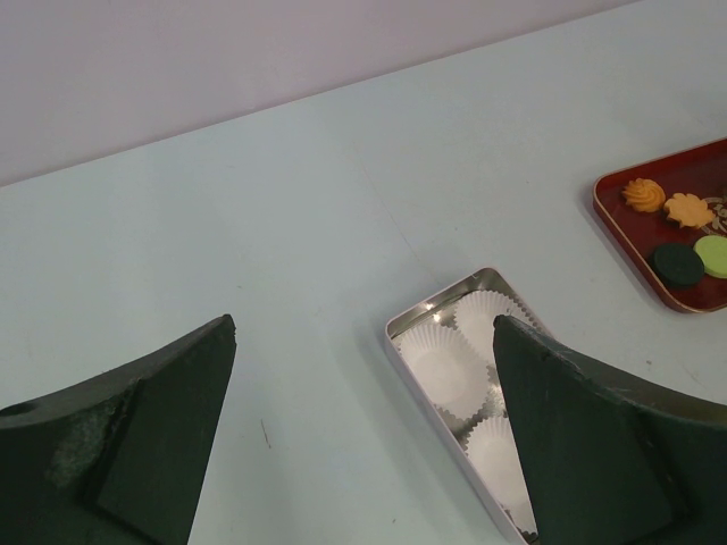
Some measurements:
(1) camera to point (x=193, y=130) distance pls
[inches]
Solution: 21.7 inches.
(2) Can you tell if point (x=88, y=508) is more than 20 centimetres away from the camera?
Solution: No.
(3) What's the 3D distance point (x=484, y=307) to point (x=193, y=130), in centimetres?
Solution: 41.5 centimetres.
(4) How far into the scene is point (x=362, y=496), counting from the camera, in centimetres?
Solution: 34.2 centimetres.
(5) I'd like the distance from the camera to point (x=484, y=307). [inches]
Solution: 15.1 inches.
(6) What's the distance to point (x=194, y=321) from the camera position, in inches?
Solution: 16.5 inches.
